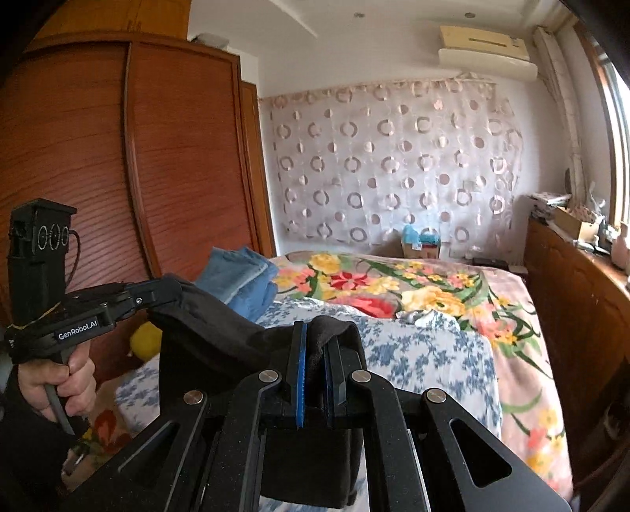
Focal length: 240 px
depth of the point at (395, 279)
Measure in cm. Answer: 118.0 centimeters
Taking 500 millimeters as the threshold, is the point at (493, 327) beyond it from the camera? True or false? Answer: true
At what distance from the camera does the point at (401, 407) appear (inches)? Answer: 2.6 inches
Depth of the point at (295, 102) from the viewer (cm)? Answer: 177.8 centimeters
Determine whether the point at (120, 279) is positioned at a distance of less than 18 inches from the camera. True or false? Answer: false
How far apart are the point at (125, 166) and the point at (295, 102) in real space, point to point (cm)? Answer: 166.5 centimeters
